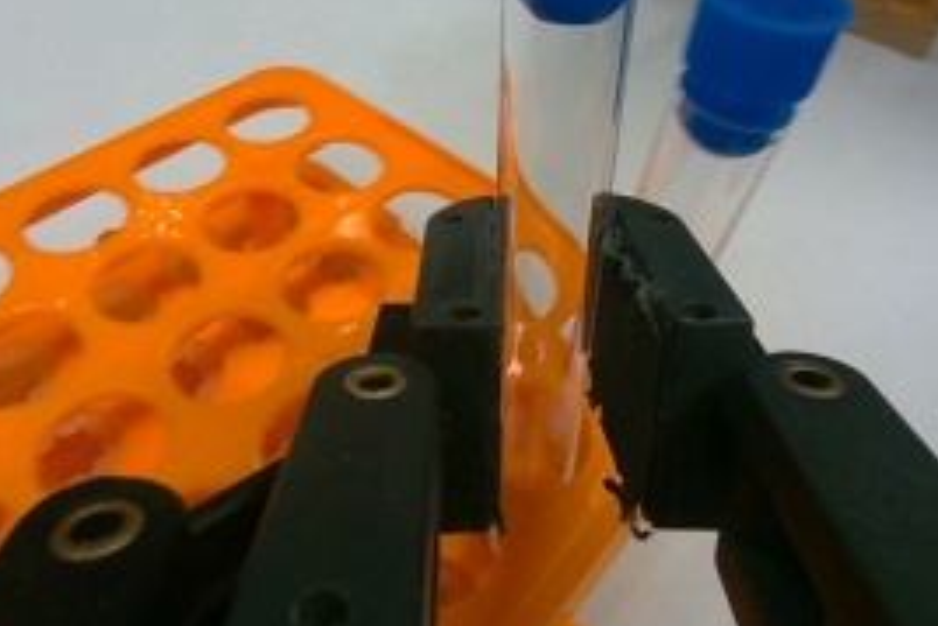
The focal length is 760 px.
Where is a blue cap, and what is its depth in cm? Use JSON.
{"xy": [771, 19], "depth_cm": 8.3}
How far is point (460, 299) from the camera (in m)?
0.081
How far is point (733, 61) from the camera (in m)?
0.086
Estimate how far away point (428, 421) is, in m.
0.067
